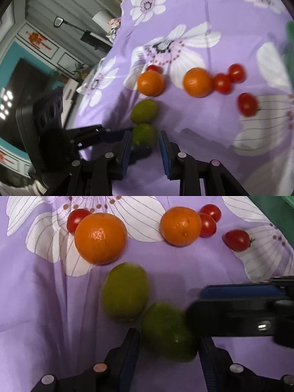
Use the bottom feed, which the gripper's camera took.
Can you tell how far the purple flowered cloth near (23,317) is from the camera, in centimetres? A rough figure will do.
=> 9cm.
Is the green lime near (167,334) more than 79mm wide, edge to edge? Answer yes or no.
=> no
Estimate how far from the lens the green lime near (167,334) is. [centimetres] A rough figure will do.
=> Depth: 11cm.
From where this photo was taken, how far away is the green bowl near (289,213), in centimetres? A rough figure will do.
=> That's 19cm.
